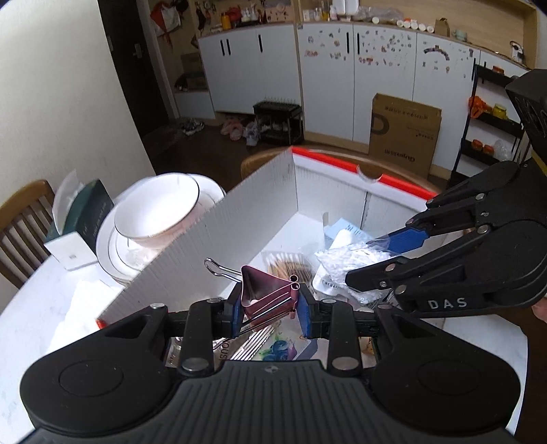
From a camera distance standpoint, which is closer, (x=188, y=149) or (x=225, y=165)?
(x=225, y=165)

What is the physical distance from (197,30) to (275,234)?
2400mm

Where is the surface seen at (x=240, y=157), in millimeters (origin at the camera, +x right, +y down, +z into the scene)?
(-241, -563, 1990)

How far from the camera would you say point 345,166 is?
0.868 ft

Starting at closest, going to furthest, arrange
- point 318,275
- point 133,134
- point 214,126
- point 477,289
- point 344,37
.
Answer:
point 477,289 < point 318,275 < point 133,134 < point 344,37 < point 214,126

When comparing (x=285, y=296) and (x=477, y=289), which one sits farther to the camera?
(x=285, y=296)

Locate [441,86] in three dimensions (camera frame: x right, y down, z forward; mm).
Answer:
(1029, -854, 1113)

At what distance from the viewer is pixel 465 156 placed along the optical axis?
127.8 cm

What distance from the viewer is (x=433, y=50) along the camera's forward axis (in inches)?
39.07

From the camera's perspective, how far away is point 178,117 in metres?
2.711

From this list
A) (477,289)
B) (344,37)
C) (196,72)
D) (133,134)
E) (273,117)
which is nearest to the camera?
(477,289)

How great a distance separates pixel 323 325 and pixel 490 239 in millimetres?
94

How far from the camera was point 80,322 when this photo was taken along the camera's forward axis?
0.270 meters

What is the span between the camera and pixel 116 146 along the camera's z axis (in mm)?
993

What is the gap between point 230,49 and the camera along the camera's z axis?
1745 millimetres

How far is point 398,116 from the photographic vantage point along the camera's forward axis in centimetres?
130.3

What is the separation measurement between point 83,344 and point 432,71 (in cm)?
174.8

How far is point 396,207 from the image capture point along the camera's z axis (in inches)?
9.89

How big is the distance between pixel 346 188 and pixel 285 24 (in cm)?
177.8

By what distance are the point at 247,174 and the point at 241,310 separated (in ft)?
1.280

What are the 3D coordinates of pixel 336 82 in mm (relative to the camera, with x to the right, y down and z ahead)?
(454, -997, 1522)

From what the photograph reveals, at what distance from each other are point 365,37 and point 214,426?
178.1 cm

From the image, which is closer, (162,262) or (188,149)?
(162,262)
